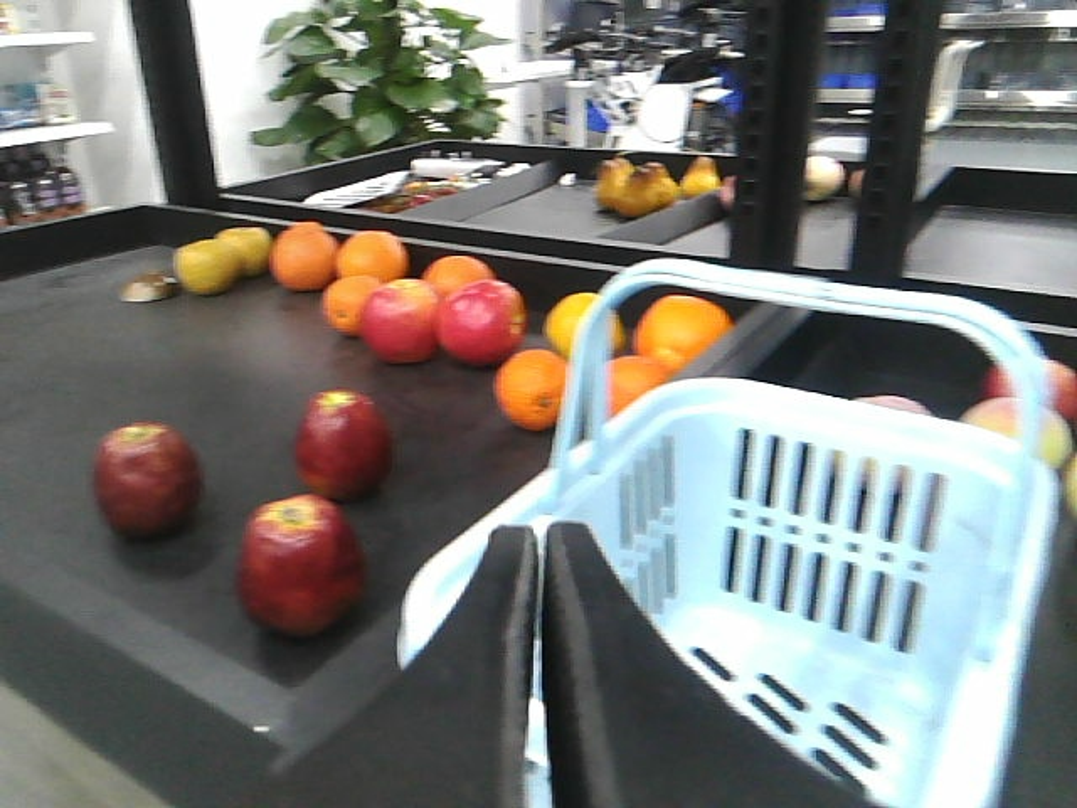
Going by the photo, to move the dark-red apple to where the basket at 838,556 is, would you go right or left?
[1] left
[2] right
[2] right
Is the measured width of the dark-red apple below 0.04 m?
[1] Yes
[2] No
[2] No
